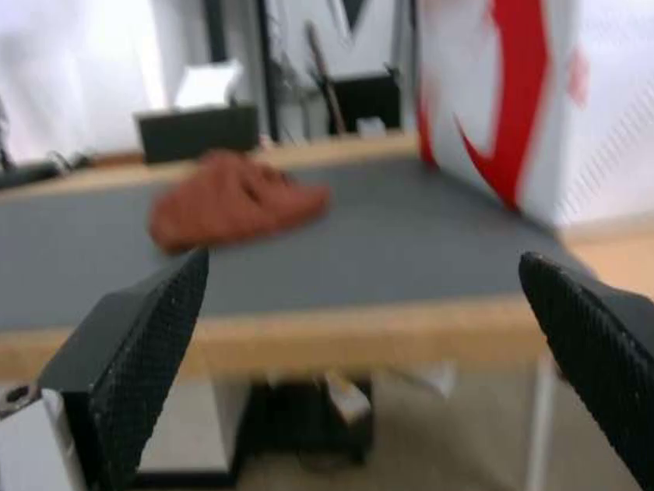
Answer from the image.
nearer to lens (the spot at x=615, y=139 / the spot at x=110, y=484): The spot at x=110, y=484
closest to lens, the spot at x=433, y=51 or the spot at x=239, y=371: The spot at x=239, y=371
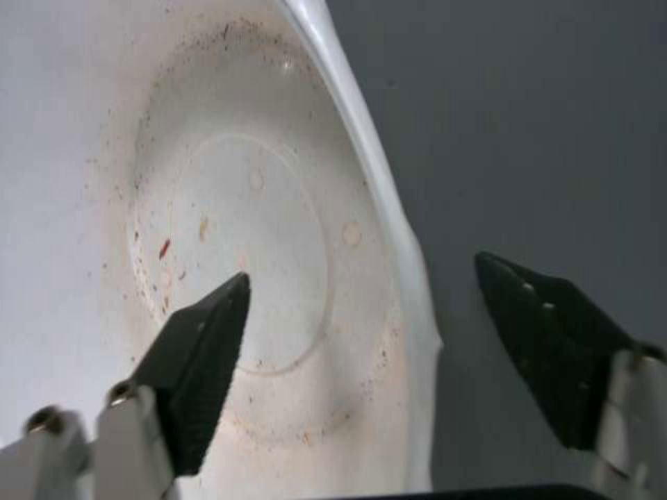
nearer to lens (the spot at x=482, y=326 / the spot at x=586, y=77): The spot at x=586, y=77
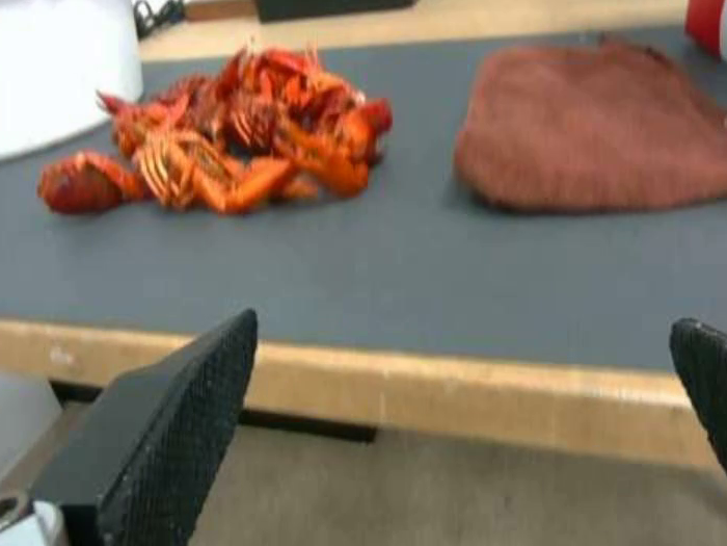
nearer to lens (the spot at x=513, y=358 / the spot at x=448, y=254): The spot at x=513, y=358
